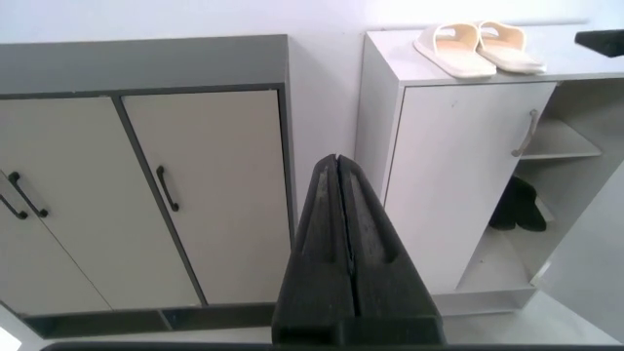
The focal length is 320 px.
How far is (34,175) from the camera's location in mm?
533

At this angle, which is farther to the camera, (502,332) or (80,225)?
(502,332)

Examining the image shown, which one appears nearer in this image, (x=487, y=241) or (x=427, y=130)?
(x=427, y=130)

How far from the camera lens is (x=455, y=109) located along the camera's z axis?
0.513 m

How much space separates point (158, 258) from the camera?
0.684 meters

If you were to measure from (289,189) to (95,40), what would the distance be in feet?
1.692

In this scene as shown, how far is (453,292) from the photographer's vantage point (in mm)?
858

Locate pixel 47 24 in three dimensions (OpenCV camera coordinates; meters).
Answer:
(-0.531, -0.313, 0.632)

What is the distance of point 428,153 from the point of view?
1.843ft

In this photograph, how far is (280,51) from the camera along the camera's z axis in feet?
1.944

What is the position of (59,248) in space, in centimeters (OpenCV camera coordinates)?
(-51.6, 13.9, 64.5)

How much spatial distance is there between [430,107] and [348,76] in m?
0.283

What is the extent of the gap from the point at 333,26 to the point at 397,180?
352mm

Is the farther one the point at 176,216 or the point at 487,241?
the point at 487,241

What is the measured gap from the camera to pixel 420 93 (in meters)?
0.493

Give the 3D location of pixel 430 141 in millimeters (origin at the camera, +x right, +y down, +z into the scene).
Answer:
(205, -66, 548)

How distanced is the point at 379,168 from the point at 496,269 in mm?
547

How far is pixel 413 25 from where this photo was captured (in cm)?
68.0

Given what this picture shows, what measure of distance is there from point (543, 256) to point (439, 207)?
408 millimetres

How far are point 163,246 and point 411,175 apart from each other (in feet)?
1.704

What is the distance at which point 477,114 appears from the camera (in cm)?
52.1
